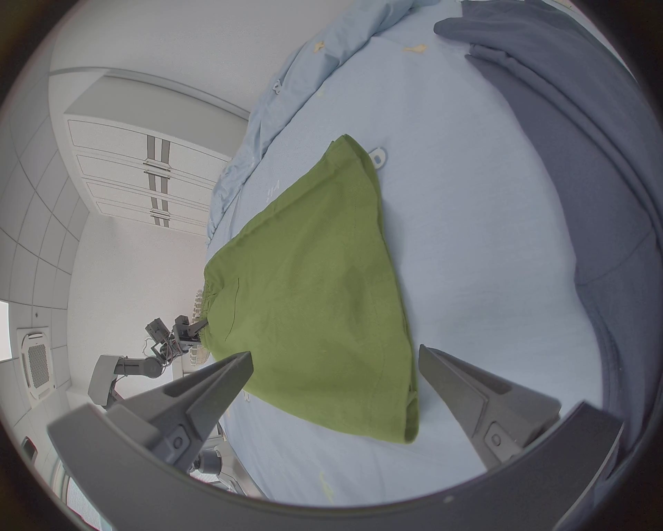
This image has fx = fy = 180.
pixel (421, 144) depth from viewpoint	12.0 cm
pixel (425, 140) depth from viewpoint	11.7 cm
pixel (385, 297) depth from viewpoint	12.1 cm
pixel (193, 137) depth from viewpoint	85.8 cm
